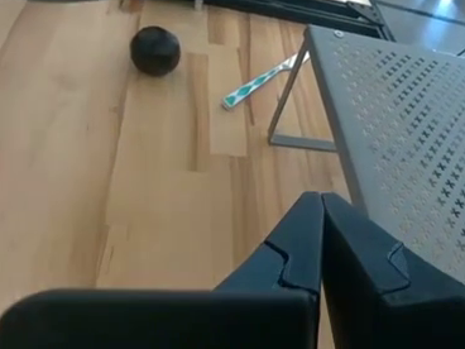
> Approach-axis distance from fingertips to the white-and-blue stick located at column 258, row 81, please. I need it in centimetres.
About 43.4 cm
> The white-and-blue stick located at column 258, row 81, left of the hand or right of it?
Left
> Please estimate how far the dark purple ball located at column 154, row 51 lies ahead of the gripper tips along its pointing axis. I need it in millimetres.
About 378 mm
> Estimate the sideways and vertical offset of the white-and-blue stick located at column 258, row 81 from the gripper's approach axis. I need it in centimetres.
Left 4.8 cm, then down 6.3 cm
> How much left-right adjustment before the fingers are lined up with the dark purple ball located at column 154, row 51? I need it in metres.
Left 0.161 m
